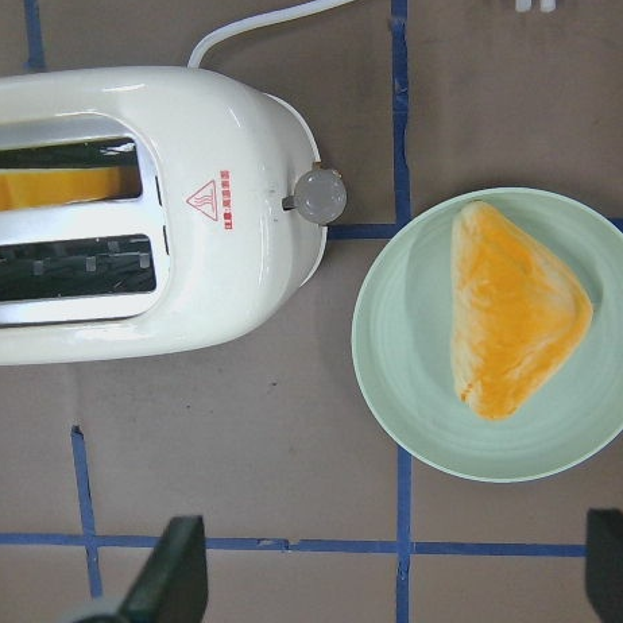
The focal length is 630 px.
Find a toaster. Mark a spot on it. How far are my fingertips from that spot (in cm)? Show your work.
Where the fingertips would meet: at (391, 525), depth ≈ 16.0 cm
Toaster: at (104, 212), depth ≈ 27.6 cm
Ahead = object depth − fingertip depth = 27.6 − 16.0 = 11.6 cm
Right of the fingertips ≈ -11.8 cm
Down from the fingertips ≈ -9.6 cm
Straight-line distance = √(ahead² + right² + down²) = √(11.6² + (-11.8)² + (-9.6)²) = 19.1 cm
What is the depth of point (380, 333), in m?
0.430
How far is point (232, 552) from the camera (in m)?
0.483
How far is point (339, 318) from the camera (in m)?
0.439
